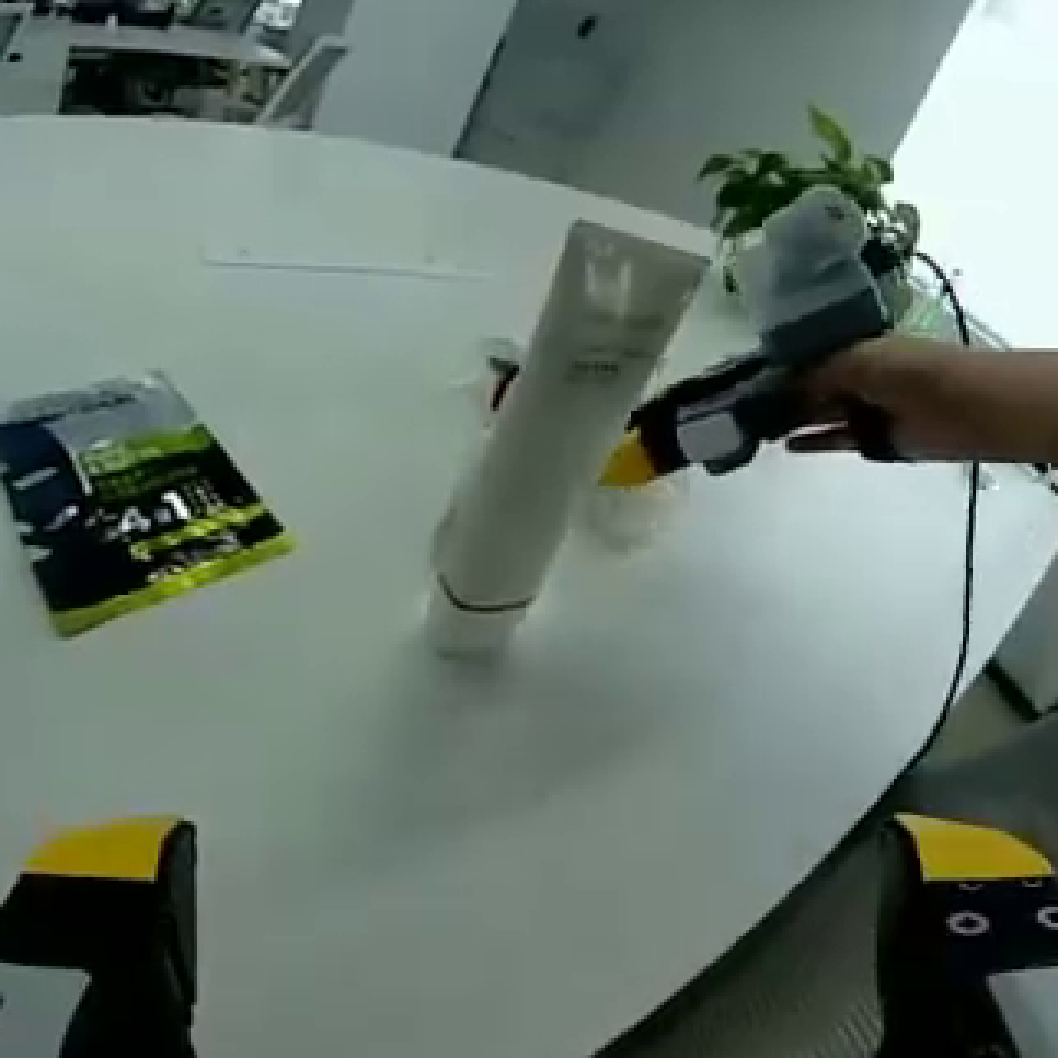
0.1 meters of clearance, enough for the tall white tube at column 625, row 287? Yep.
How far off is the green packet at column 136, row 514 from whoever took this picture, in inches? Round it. The camera is 11 inches from the green packet at column 136, row 514.
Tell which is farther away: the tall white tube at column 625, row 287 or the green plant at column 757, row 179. The green plant, it's more distant.
